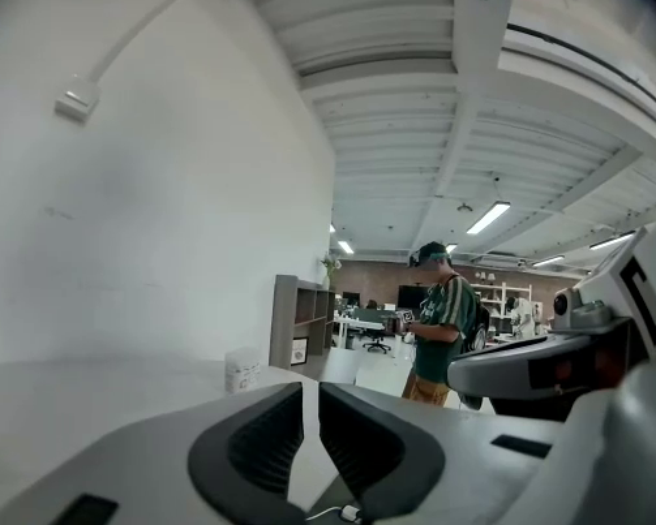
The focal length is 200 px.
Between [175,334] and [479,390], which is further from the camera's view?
[175,334]

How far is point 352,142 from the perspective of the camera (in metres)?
2.140

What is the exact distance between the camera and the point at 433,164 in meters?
2.305

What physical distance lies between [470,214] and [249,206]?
3.777 metres

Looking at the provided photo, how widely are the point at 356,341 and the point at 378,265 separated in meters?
1.900

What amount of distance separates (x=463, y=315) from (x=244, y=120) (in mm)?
1466

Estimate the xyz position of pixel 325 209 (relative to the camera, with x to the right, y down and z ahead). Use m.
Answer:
(-0.023, -0.535, 1.957)

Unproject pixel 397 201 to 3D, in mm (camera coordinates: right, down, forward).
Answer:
(1180, -1058, 3288)

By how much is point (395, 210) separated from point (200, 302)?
3660 mm

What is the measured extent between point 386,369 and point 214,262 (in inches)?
130.78

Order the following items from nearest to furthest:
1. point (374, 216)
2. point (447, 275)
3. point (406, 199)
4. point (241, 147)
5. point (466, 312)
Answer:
point (241, 147) < point (466, 312) < point (447, 275) < point (406, 199) < point (374, 216)

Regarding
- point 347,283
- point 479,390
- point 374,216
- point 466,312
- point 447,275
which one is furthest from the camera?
point 347,283

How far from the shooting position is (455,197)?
2.728 metres

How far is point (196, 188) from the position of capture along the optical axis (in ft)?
1.867

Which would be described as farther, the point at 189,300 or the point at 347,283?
the point at 347,283

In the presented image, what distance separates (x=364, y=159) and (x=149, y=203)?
2.492 meters

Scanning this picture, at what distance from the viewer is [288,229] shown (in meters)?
1.229

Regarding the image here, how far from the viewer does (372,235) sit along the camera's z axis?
4.311m

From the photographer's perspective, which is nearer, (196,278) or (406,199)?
(196,278)

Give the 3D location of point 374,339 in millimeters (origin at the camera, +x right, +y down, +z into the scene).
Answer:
(1110, 1761, 4300)

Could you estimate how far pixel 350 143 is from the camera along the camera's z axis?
2.167 meters

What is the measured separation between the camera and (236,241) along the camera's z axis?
778 millimetres

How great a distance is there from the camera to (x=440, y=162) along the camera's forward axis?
2.234 m
